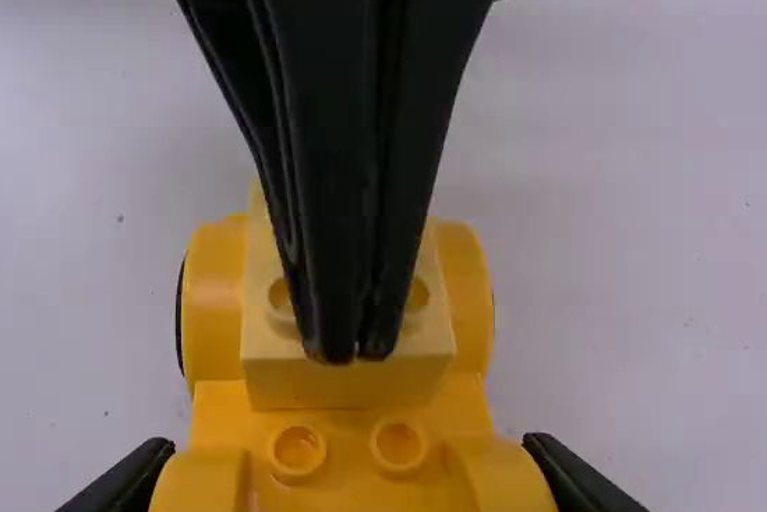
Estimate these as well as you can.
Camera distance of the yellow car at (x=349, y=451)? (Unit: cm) about 8.8 cm
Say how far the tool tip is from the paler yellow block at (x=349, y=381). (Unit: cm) about 1.9 cm
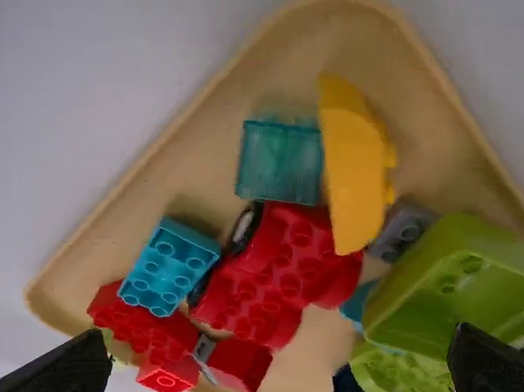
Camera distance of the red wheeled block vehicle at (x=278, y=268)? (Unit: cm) about 16.7 cm
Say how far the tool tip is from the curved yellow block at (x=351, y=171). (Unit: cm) about 6.5 cm
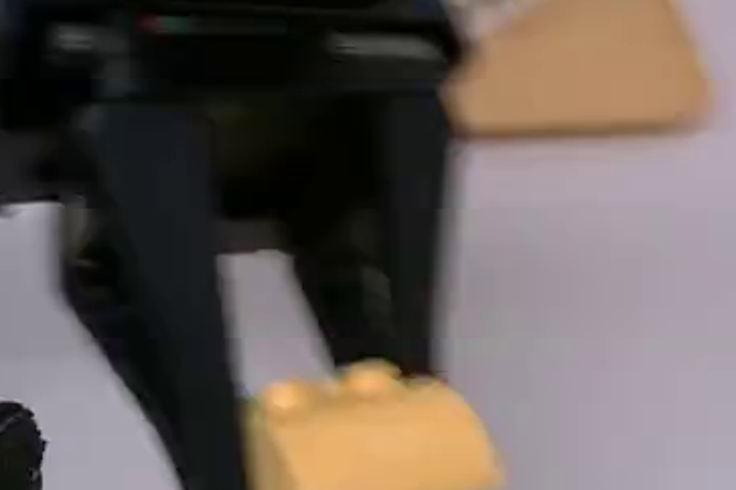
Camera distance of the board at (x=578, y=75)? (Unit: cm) about 50.8 cm
